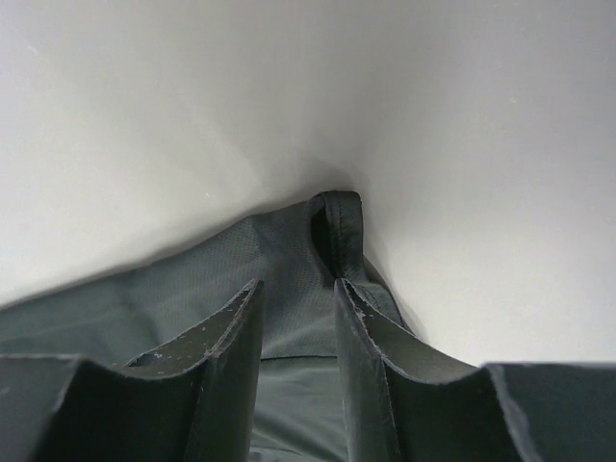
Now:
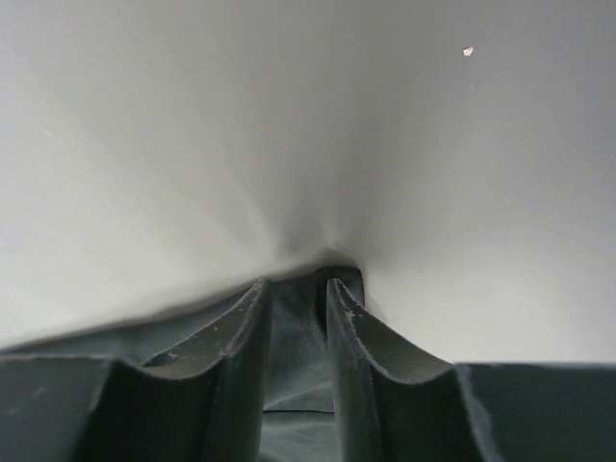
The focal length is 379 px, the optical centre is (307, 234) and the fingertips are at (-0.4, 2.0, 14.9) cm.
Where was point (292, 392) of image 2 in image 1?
[287, 331]
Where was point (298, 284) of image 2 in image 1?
[294, 213]
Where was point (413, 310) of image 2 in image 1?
[417, 247]
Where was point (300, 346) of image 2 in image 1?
[295, 276]
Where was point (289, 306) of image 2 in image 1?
[284, 237]
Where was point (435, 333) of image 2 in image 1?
[439, 275]
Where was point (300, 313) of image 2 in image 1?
[297, 244]
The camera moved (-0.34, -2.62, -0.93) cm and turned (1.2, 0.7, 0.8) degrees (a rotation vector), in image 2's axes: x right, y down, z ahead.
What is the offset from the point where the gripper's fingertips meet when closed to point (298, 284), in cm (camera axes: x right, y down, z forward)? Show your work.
In image 1: (294, 213)
Lens distortion: small
Without the rotation = (294, 213) rotated by (-1.2, -0.7, -0.8) degrees = (289, 221)
Disparity in y = 221 - 284 = -63 px
Pixels from centre = 221 - 234 = -13 px
Depth = (focal length * move down - pixels from centre * move ahead) / disparity = (379 * (-2.62) - (-13) * (-0.93)) / (-63) = (-992.98 - 12.09) / (-63) = -1005.07 / (-63) = 16.0 cm
Right of the camera = (x - centre x) * depth / focal length = (298 - 307) * 16.0 / 379 = -0.4 cm
Down from the camera = (y - centre y) * depth / focal length = (284 - 234) * 16.0 / 379 = 2.1 cm
Offset = (right, down, depth) - fingertips = (-0.4, 2.1, 16.0) - (-0.4, 2.0, 14.9) = (0.0, 0.1, 1.1) cm
Between the fingers? maybe
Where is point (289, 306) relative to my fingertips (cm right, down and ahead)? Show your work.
In image 1: (284, 237)
Lens distortion: small
Without the rotation = (284, 237) rotated by (-1.2, -0.7, -0.8) degrees = (279, 245)
Disparity in y = 245 - 306 = -61 px
Pixels from centre = 245 - 234 = 11 px
Depth = (focal length * move down - pixels from centre * move ahead) / disparity = (379 * (-2.62) - 11 * (-0.93)) / (-61) = (-992.98 - (-10.23)) / (-61) = -982.75 / (-61) = 16.1 cm
Right of the camera = (x - centre x) * depth / focal length = (289 - 307) * 16.1 / 379 = -0.8 cm
Down from the camera = (y - centre y) * depth / focal length = (306 - 234) * 16.1 / 379 = 3.1 cm
Offset = (right, down, depth) - fingertips = (-0.8, 3.1, 16.1) - (-0.4, 2.0, 14.9) = (-0.4, 1.1, 1.2) cm
Between the fingers? maybe
